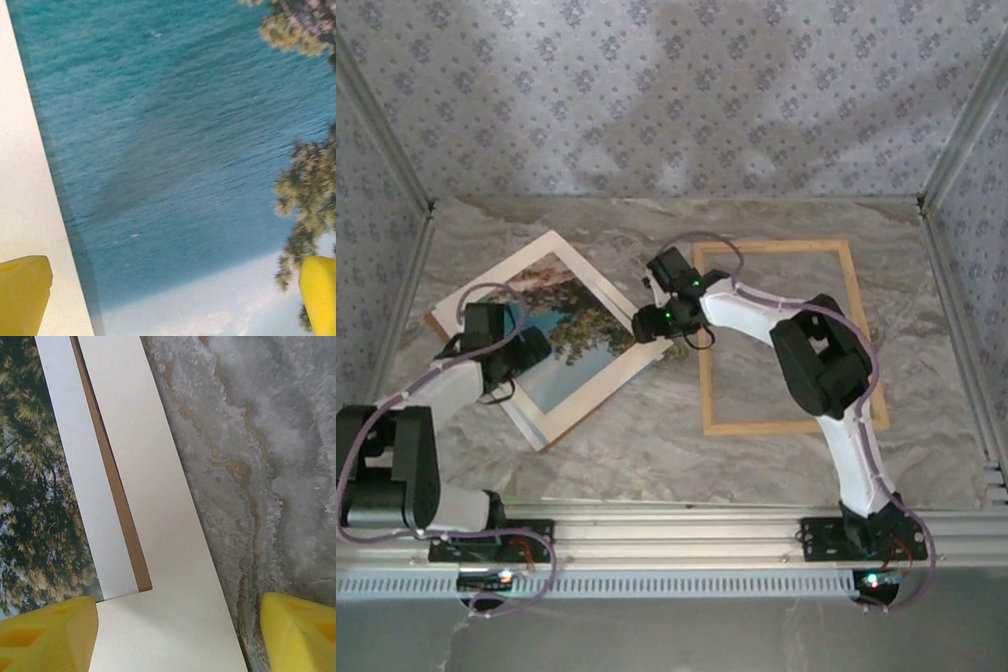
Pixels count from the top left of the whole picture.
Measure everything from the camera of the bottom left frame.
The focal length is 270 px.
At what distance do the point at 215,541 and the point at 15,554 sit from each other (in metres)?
0.092

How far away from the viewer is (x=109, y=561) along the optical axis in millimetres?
111

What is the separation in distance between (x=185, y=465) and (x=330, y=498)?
0.050 m

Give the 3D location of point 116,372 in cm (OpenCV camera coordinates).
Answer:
(-2.0, -5.2, 10.8)

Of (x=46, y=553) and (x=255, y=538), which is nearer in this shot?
(x=255, y=538)

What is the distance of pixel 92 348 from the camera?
0.111 m

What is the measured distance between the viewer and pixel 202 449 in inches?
3.92

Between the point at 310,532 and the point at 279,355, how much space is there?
0.061 metres

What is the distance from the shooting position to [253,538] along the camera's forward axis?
0.095 meters

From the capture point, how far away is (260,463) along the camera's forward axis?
9.3 centimetres

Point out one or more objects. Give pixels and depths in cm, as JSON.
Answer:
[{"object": "marbled table", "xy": [301, 441], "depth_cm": 8.9}]

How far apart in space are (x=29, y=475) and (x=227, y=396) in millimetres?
90

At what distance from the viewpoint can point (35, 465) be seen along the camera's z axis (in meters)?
0.121

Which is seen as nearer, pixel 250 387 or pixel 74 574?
pixel 250 387

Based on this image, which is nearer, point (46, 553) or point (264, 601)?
point (264, 601)

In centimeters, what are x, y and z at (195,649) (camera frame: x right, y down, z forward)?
(1.0, 5.5, 10.2)

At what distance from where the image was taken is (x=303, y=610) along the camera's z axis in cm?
7.6

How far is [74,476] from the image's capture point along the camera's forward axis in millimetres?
115
